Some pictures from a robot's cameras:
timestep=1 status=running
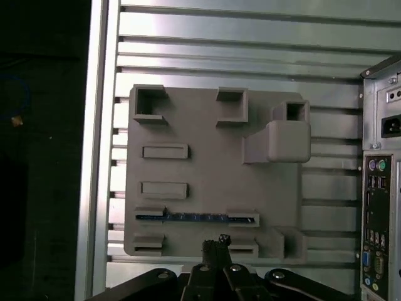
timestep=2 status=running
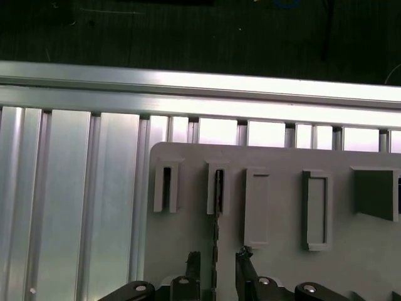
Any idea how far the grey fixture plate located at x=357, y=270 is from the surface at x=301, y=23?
1116mm
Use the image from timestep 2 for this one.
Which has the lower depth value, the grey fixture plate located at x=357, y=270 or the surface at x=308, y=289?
the surface at x=308, y=289
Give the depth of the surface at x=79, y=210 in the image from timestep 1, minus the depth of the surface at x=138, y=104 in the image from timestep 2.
107mm
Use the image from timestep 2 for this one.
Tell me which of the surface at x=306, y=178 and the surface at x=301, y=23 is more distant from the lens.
the surface at x=301, y=23
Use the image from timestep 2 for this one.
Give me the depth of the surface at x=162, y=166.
174mm
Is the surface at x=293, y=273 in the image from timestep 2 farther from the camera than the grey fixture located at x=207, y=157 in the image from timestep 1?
no
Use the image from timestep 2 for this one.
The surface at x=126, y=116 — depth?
200mm
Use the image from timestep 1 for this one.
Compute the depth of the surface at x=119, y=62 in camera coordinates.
317mm
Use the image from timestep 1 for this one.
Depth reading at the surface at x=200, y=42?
321mm
